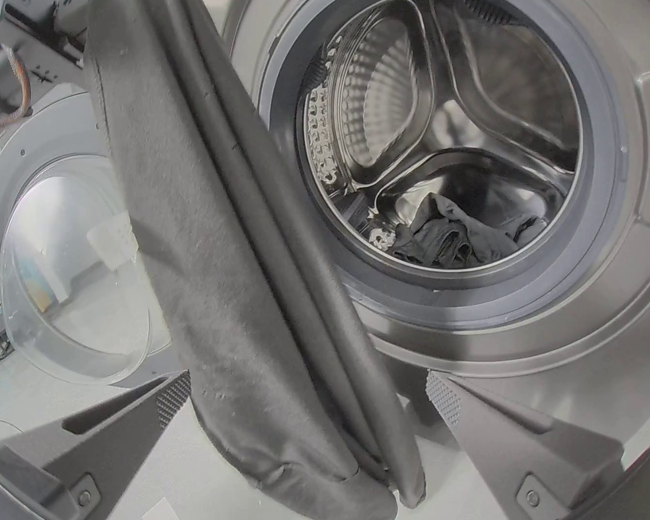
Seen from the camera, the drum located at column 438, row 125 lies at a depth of 37.6 centimetres.
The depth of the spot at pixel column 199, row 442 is 48.0 centimetres.
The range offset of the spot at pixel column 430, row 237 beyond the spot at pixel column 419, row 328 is 7.2 centimetres.
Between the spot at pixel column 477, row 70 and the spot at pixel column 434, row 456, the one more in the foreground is the spot at pixel column 477, row 70.
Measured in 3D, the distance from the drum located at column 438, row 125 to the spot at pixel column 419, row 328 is 33.0 centimetres.
